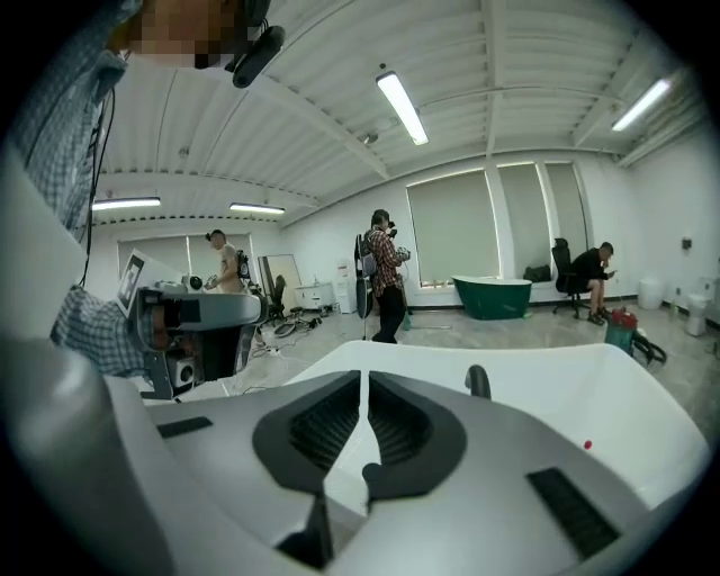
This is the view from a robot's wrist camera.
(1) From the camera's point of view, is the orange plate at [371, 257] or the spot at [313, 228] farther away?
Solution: not found
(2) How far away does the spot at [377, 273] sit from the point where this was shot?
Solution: around 5.9 ft
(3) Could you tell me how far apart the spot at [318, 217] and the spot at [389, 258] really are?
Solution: around 12.0 ft
